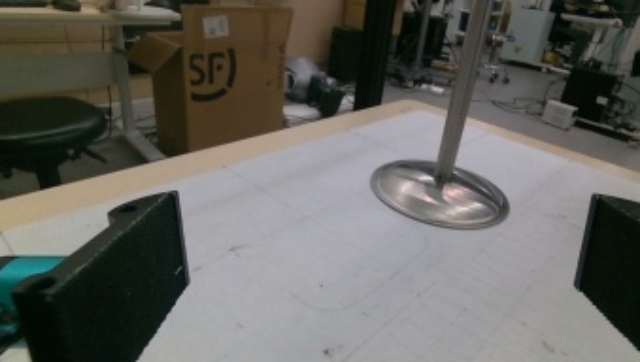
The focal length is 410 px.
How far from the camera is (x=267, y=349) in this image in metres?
0.245

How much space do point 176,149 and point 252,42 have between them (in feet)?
1.880

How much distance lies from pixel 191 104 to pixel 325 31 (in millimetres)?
2056

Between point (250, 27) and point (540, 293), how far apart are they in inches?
64.92

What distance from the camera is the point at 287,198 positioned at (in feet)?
1.321

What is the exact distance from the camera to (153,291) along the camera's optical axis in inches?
3.44

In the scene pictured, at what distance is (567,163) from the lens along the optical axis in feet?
1.813

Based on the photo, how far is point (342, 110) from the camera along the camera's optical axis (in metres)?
2.629

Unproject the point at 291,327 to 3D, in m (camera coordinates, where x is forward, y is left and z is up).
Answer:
(0.261, 0.018, -0.094)

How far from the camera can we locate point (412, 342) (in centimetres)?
25.7

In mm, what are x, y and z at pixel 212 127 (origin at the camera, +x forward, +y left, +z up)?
(1789, 461, 231)

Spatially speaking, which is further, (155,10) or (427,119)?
(155,10)

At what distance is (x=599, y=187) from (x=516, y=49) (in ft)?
16.147

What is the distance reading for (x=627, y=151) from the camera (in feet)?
8.632

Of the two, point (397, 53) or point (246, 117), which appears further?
point (397, 53)

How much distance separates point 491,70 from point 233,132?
3535 mm

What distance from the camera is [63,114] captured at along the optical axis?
107.7cm

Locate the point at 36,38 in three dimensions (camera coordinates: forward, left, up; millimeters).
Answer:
(1797, 1201, 605)

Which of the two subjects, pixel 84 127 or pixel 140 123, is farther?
pixel 140 123

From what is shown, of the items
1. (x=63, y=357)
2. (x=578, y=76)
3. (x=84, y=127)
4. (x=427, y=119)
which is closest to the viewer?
(x=63, y=357)

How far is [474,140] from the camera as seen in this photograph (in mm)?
602

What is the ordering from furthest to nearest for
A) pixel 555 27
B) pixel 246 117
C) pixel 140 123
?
pixel 555 27 > pixel 140 123 > pixel 246 117

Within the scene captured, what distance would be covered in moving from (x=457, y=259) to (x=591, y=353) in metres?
0.113
